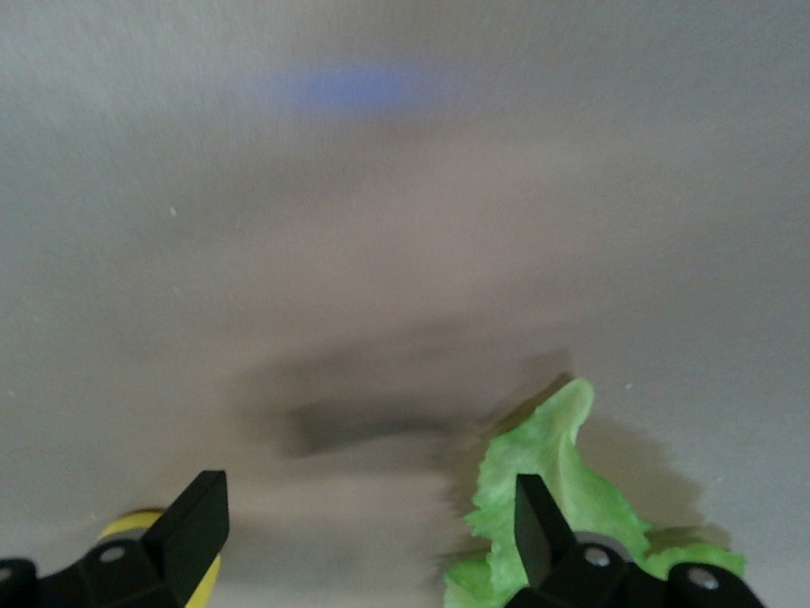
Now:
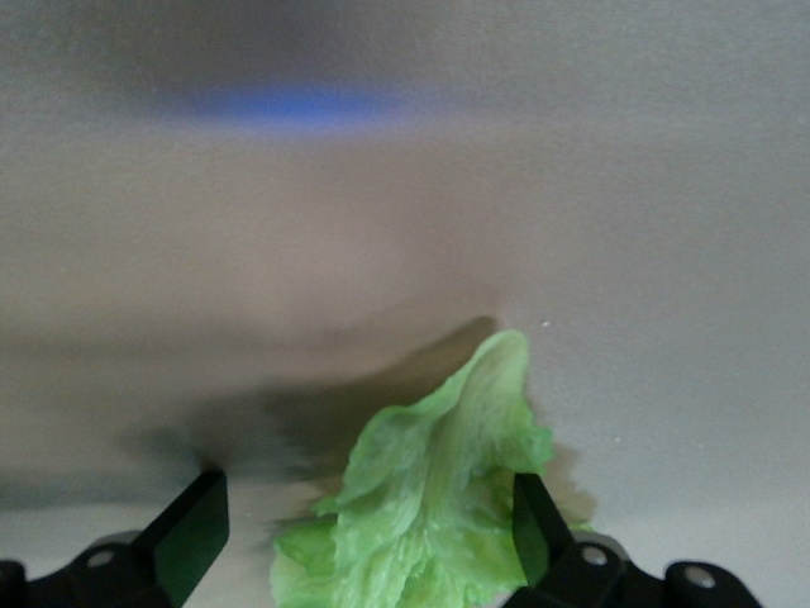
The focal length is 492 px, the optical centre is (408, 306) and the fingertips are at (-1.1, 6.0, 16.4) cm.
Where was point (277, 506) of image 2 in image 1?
[442, 540]
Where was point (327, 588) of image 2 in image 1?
out of view
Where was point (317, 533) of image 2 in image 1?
[477, 564]
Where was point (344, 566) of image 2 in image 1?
[502, 590]
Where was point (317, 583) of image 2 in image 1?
[481, 605]
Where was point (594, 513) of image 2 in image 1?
[731, 548]
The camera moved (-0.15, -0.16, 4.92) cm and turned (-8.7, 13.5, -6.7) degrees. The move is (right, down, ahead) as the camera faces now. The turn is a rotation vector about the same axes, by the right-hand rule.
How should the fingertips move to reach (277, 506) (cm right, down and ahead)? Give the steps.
Match in image 1: (442, 540)
Lens distortion: small
With the camera's turn undone = (442, 540) rotated by (8.7, -13.5, 6.7) degrees = (304, 453)
Shift in y = 453 - 506 = -53 px
Pixels from centre = 453 - 306 = 147 px
Depth = (focal length * move down - pixels from centre * move ahead) / shift = (492 * (-0.16) - 147 * 4.92) / (-53) = (-78.72 - 723.24) / (-53) = -801.96 / (-53) = 15.1 cm
Right of the camera = (x - centre x) * depth / focal length = (277 - 408) * 15.1 / 492 = -4.0 cm
Down from the camera = (y - centre y) * depth / focal length = (506 - 306) * 15.1 / 492 = 6.1 cm
Offset = (right, down, depth) - fingertips = (-4.0, 6.1, 15.1) - (-1.1, 6.0, 16.4) = (-2.9, 0.1, -1.3) cm
Would closing now pinch that exact spot? maybe
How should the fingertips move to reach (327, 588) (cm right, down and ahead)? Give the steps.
Match in image 1: out of view, so can't triangulate
Depth by eye ~ 15.2 cm
Right of the camera = (x - centre x) * depth / focal length = (327 - 408) * 15.2 / 492 = -2.5 cm
Down from the camera = (y - centre y) * depth / focal length = (588 - 306) * 15.2 / 492 = 8.7 cm
Offset = (right, down, depth) - fingertips = (-2.5, 8.7, 15.2) - (-1.1, 6.0, 16.4) = (-1.4, 2.7, -1.2) cm
Would closing now pinch that exact spot? no
